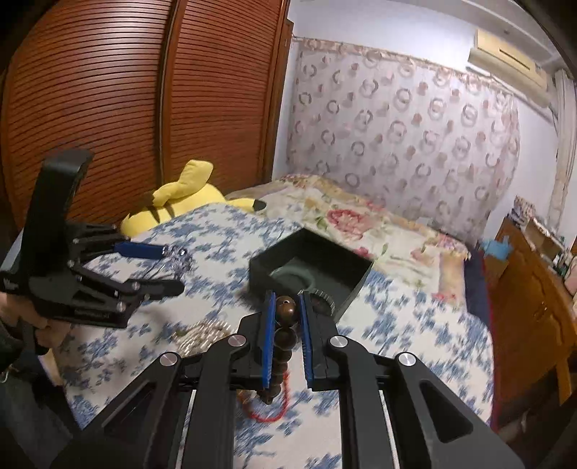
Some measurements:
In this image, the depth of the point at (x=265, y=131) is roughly 1.28 metres.
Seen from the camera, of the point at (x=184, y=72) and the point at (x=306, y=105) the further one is the point at (x=306, y=105).
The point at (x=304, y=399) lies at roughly 0.19 metres from the camera.
